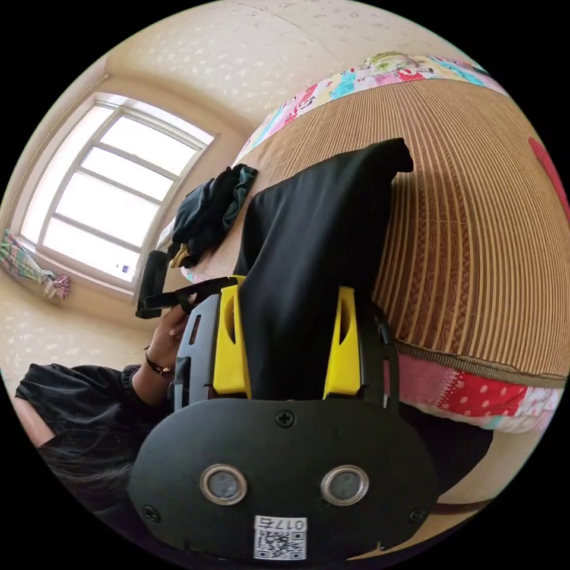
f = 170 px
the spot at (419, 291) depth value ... 129 mm
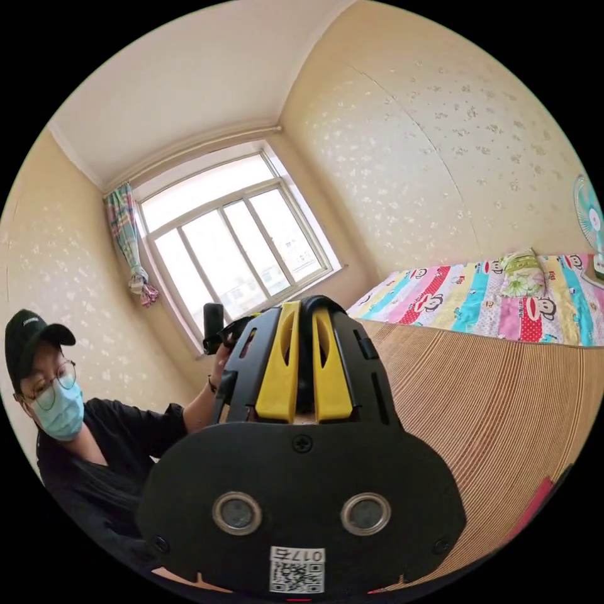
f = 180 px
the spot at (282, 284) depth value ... 2042 mm
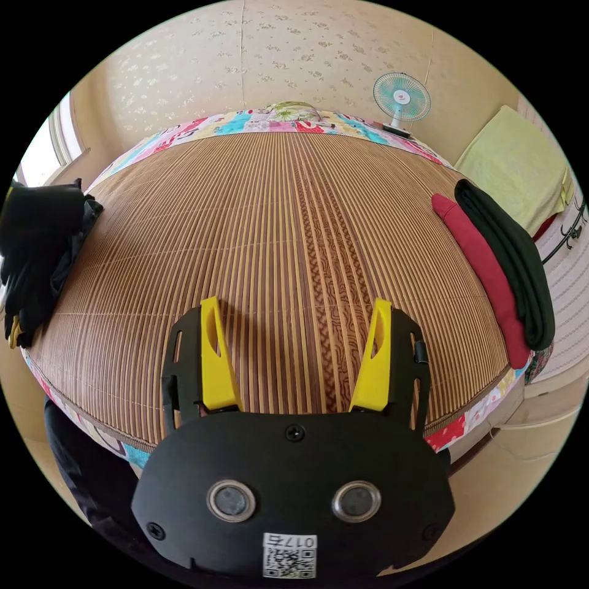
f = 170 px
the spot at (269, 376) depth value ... 128 mm
